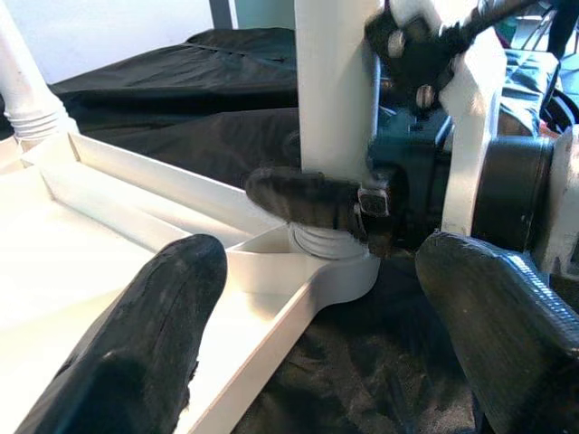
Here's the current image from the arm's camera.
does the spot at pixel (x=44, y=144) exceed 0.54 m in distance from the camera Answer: no
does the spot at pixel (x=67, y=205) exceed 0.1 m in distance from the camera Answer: yes
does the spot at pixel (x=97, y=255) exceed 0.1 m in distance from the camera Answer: yes
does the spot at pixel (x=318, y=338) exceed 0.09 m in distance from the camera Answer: yes
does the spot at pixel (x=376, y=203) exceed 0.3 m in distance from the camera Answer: no
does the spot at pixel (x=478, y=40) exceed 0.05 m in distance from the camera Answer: yes
